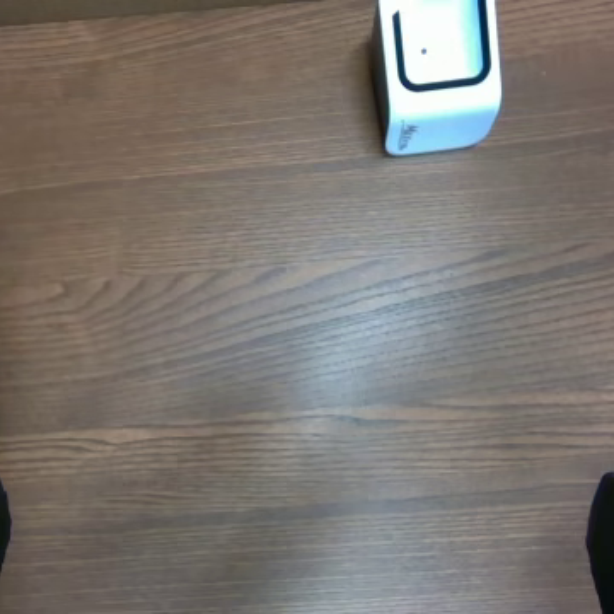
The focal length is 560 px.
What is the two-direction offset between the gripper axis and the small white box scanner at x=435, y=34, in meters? The gripper should go 0.111m right and 0.075m up.
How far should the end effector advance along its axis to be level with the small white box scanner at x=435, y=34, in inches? Looks like 15.9in.
